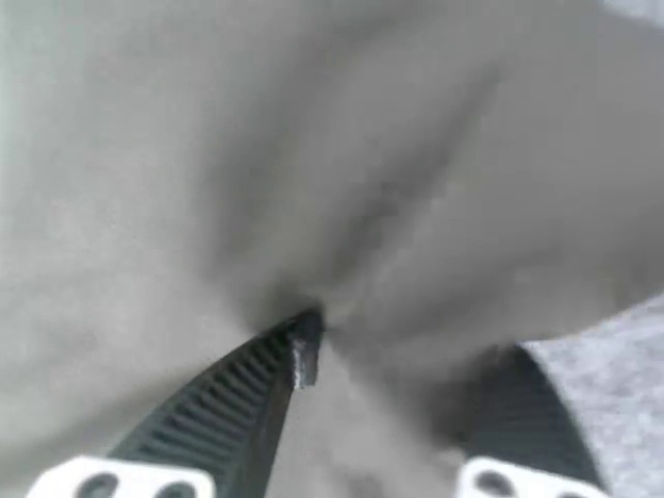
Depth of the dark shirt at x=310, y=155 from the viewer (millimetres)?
105 millimetres
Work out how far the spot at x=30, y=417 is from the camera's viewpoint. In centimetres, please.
13.3 centimetres
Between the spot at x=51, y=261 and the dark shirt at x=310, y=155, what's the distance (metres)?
0.075 metres
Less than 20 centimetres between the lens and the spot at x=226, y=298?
yes
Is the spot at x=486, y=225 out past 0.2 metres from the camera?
no
